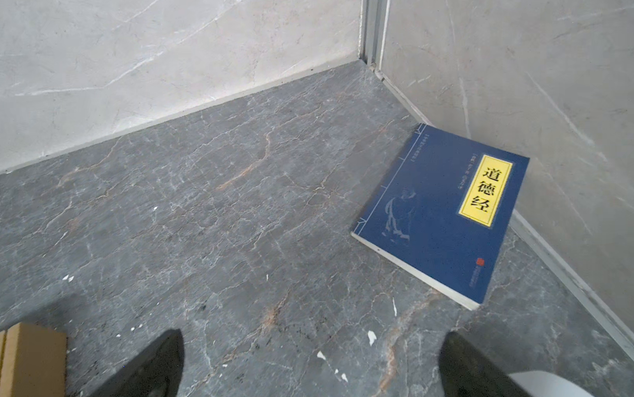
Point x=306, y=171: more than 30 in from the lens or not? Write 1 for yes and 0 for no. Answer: 0
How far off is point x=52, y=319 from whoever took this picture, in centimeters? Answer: Roughly 26.7 cm
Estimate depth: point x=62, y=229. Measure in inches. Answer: Roughly 12.7 in
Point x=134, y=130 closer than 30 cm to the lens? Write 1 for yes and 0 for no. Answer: 0
